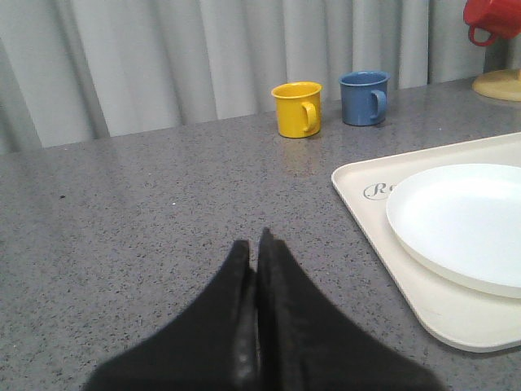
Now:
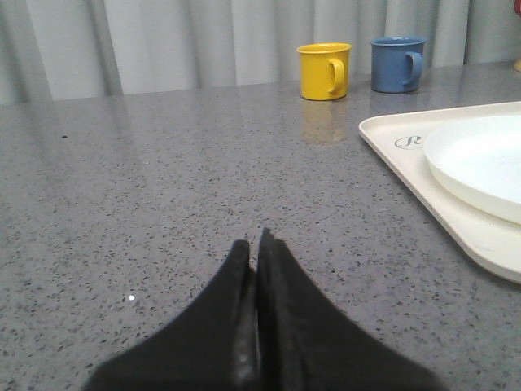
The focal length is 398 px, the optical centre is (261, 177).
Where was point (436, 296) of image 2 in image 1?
hidden
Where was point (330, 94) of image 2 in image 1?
[305, 132]
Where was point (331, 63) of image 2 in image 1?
[304, 107]
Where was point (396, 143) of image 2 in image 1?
[365, 193]
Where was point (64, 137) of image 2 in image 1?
[62, 196]
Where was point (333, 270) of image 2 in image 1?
hidden
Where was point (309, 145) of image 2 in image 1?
[289, 197]
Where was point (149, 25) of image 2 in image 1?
[130, 71]
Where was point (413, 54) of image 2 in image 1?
[378, 93]
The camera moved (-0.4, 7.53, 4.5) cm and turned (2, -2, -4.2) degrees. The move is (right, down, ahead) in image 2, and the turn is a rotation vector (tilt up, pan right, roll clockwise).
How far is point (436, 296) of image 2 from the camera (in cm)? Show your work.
Same point in image 1: hidden, so can't triangulate
Depth ~ 20.7 cm
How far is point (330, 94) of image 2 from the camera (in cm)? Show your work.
Same point in image 1: (305, 132)
Lens distortion: small
Corrected for the turn = (305, 132) rotated by (-2, 2, 4.2) degrees = (322, 150)
Disparity in y = 150 - 94 = 56 px
Pixels from centre = 150 - 177 = -27 px
Depth = (focal length * move down - pixels from centre * move ahead) / disparity = (398 * 7.53 - (-27) * 4.5) / 56 = (2996.94 - (-121.5)) / 56 = 3118.44 / 56 = 55.7 cm
